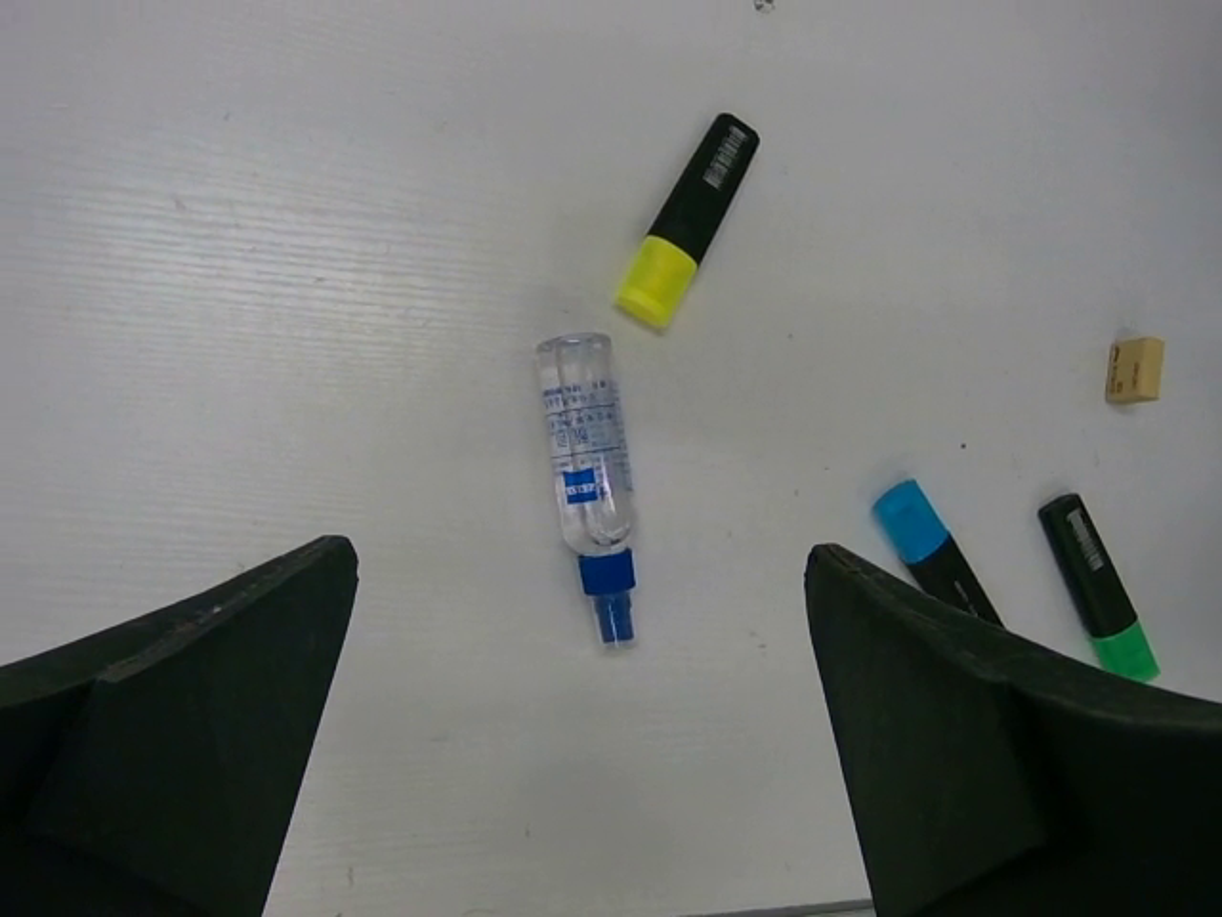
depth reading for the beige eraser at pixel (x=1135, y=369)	389 mm
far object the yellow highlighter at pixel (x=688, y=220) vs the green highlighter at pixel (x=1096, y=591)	the green highlighter
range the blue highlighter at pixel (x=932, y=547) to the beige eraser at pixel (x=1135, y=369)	157 mm
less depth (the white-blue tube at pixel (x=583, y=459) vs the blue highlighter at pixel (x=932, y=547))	the white-blue tube
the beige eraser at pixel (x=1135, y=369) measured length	36 mm
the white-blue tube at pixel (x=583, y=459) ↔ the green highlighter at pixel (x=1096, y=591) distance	281 mm
